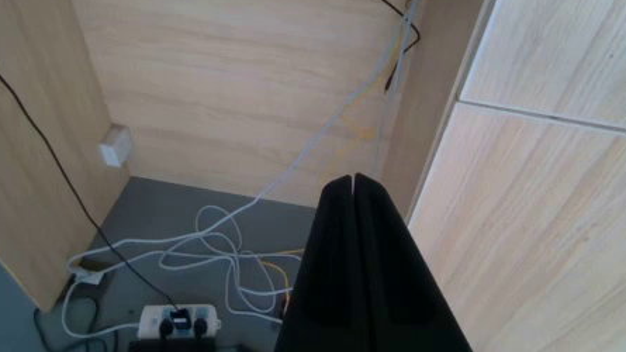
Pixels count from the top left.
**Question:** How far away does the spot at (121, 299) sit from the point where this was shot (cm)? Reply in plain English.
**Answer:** The depth of the spot at (121, 299) is 113 cm.

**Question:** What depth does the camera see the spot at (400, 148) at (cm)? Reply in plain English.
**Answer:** The camera sees the spot at (400, 148) at a depth of 84 cm.

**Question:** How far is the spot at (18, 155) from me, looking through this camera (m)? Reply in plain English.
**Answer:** Measured from the camera, the spot at (18, 155) is 0.93 m away.

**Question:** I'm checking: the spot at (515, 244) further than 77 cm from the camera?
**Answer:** No.

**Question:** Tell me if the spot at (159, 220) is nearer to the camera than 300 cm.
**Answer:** Yes.

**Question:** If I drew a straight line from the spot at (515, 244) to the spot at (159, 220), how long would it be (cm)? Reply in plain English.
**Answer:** Between the spot at (515, 244) and the spot at (159, 220), the distance is 96 cm.

